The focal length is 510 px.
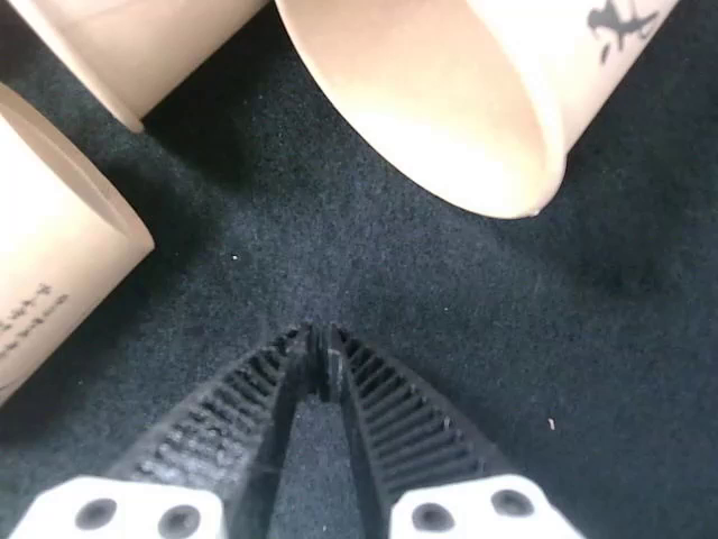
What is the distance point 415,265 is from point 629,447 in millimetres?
67

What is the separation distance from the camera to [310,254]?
138 millimetres

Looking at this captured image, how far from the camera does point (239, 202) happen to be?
0.14 metres

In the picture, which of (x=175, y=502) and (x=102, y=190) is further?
(x=102, y=190)

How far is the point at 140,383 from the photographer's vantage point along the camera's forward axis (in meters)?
0.13

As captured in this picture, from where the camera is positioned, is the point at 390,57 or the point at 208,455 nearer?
the point at 208,455

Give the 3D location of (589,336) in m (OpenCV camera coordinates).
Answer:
(0.058, 0.018, 0.126)

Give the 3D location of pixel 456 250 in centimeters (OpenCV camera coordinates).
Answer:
(2.7, -0.3, 13.3)

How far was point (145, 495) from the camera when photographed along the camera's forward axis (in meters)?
0.08

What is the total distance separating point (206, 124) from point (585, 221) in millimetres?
107

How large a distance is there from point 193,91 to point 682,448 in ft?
0.52

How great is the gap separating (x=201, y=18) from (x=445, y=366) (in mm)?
101

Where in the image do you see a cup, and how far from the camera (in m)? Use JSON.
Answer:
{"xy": [449, 101], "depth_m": 0.132}

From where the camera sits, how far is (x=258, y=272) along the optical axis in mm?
139

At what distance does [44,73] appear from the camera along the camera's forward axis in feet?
0.52

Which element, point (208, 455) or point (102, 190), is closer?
point (208, 455)

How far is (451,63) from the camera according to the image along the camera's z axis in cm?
13.3

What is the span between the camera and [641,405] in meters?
0.12
